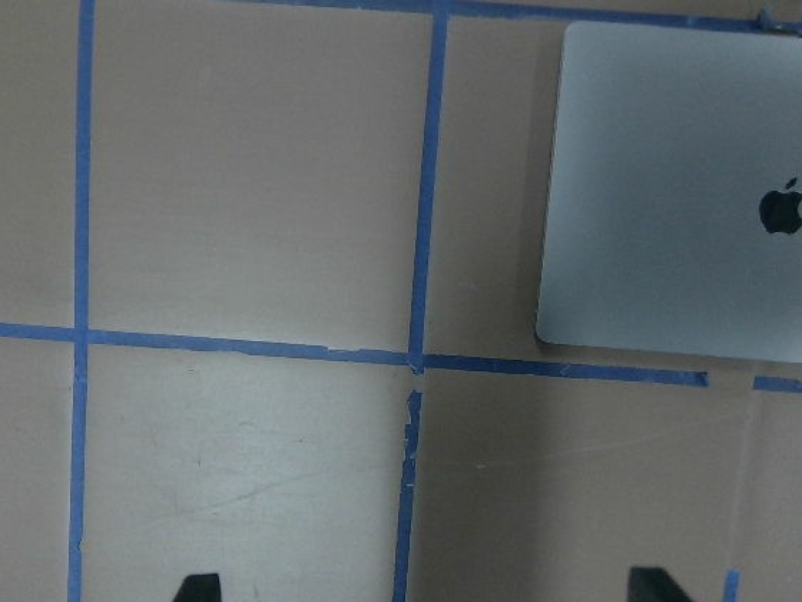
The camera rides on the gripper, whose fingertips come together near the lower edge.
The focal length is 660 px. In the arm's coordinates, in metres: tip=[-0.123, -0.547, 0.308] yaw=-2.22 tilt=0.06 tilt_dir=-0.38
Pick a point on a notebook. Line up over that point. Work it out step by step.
Notebook: pixel (685, 237)
Going straight down, the gripper lands at: (396, 400)
Gap right in the image ≈ 0.195 m
Gap up in the image ≈ 0.110 m
Image right, in the arm's axes = (cos(yaw), sin(yaw)) = (cos(-2.22), sin(-2.22)) = (-0.605, -0.797)
Image up, in the arm's axes = (-sin(yaw), cos(yaw)) = (0.797, -0.605)
Move = gap right × image right + gap up × image up = 0.195 × (-0.605, -0.797) + 0.110 × (0.797, -0.605) = (-0.030, -0.222) m
Target = tip + move = (-0.123, -0.547) + (-0.030, -0.222) = (-0.153, -0.769) m
Distance to move = √((-0.030)² + (-0.222)²) = 0.224 m
Lined up to begin with (within 0.02 m)? 0.224 ≥ 0.02, so no
